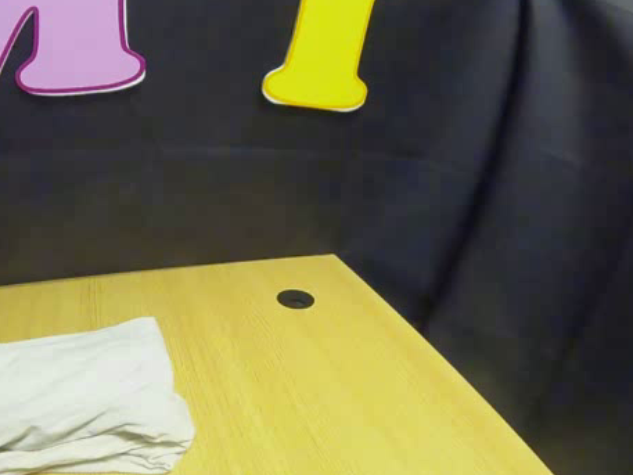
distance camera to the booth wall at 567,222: 0.68 m.
